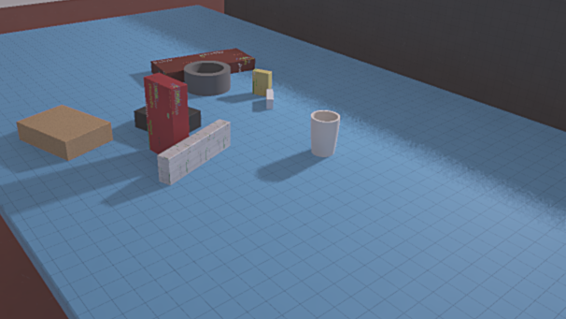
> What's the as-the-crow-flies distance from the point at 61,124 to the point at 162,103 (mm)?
approximately 215 mm
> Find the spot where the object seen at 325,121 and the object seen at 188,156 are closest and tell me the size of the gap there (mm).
approximately 144 mm
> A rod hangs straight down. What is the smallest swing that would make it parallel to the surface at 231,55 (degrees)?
approximately 90 degrees
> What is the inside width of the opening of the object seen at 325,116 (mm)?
approximately 45 mm
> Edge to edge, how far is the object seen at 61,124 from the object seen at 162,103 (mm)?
approximately 82 mm
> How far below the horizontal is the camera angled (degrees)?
approximately 29 degrees
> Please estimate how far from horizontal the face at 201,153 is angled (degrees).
approximately 90 degrees
